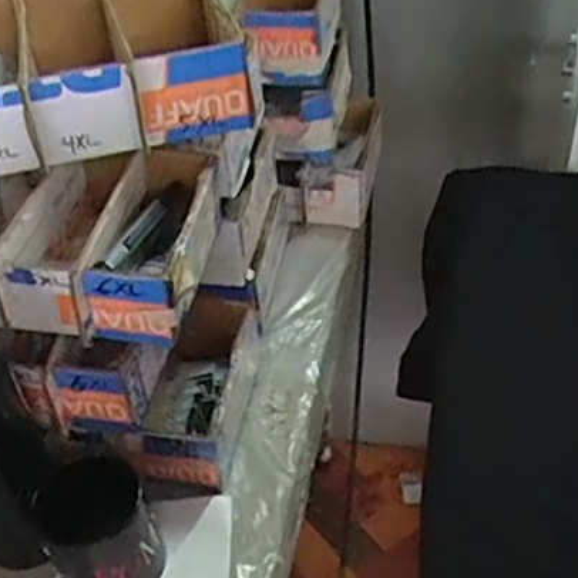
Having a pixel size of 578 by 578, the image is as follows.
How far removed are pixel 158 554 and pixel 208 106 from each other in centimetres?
35.3

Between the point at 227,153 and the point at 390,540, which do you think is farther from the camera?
the point at 390,540

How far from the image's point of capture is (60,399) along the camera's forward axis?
643 millimetres

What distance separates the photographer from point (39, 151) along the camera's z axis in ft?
2.061

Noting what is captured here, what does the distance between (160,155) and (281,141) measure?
0.224 meters

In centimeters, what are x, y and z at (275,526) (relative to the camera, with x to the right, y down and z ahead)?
(-1.1, 19.7, 67.9)

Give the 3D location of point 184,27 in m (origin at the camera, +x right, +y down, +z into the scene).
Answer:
(-0.097, -0.244, 0.783)

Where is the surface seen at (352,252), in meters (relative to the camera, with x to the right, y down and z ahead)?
(0.074, -0.042, 0.960)

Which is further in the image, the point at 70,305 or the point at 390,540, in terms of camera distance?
the point at 390,540

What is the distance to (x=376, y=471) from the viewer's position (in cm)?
148.4

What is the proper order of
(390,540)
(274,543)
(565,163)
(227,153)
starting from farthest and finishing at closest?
(390,540) > (565,163) > (227,153) > (274,543)

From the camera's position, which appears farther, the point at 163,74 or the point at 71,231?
the point at 71,231

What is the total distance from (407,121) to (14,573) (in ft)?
2.450

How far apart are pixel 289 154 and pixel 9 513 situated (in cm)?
46.9

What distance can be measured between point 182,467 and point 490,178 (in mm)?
394

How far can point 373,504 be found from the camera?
4.846 ft

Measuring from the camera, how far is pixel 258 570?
0.650 m

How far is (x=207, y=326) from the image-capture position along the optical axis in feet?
2.554

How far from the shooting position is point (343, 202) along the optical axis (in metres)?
0.917

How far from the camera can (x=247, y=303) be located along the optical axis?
2.532 feet

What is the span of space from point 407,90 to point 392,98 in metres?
0.031

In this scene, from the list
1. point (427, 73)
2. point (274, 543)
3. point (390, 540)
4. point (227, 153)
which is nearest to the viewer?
point (274, 543)

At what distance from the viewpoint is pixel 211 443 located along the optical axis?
671mm
